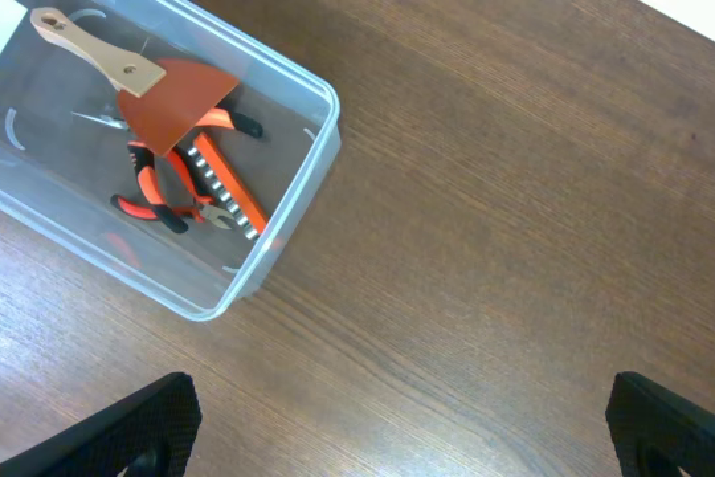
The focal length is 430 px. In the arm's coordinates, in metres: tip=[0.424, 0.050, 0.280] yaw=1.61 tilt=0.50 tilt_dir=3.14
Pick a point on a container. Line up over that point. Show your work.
Container: pixel (52, 160)
Where the gripper would land: (391, 299)
Error right in the image ~ -0.313 m
Error up in the image ~ 0.124 m
Image right, in the arm's axes = (cos(yaw), sin(yaw)) = (cos(1.61), sin(1.61)) = (-0.039, 0.999)
Image up, in the arm's axes = (-sin(yaw), cos(yaw)) = (-0.999, -0.039)
Move = error right * image right + error up * image up = -0.313 * (-0.039, 0.999) + 0.124 * (-0.999, -0.039) = (-0.112, -0.318) m
New position = tip + move = (0.424, 0.050) + (-0.112, -0.318) = (0.312, -0.268) m
Length of the move = sqrt((-0.112)**2 + (-0.318)**2) = 0.337 m
Lined up before the move (within 0.02 m)? 0.337 >= 0.02, so no
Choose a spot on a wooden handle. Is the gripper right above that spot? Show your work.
Wooden handle: pixel (129, 70)
Where the gripper would land: (391, 299)
Error right in the image ~ -0.230 m
Error up in the image ~ 0.198 m
Image right, in the arm's axes = (cos(yaw), sin(yaw)) = (cos(1.61), sin(1.61)) = (-0.039, 0.999)
Image up, in the arm's axes = (-sin(yaw), cos(yaw)) = (-0.999, -0.039)
Move = error right * image right + error up * image up = -0.230 * (-0.039, 0.999) + 0.198 * (-0.999, -0.039) = (-0.189, -0.237) m
New position = tip + move = (0.424, 0.050) + (-0.189, -0.237) = (0.235, -0.187) m
Length of the move = sqrt((-0.189)**2 + (-0.237)**2) = 0.303 m
Lined up (within 0.02 m)? 0.303 >= 0.02, so no
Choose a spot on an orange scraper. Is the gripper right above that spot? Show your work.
Orange scraper: pixel (172, 88)
Where the gripper would land: (391, 299)
Error right in the image ~ -0.191 m
Error up in the image ~ 0.183 m
Image right, in the arm's axes = (cos(yaw), sin(yaw)) = (cos(1.61), sin(1.61)) = (-0.039, 0.999)
Image up, in the arm's axes = (-sin(yaw), cos(yaw)) = (-0.999, -0.039)
Move = error right * image right + error up * image up = -0.191 * (-0.039, 0.999) + 0.183 * (-0.999, -0.039) = (-0.175, -0.198) m
New position = tip + move = (0.424, 0.050) + (-0.175, -0.198) = (0.249, -0.148) m
Length of the move = sqrt((-0.175)**2 + (-0.198)**2) = 0.264 m
Lined up (within 0.02 m)? 0.264 >= 0.02, so no
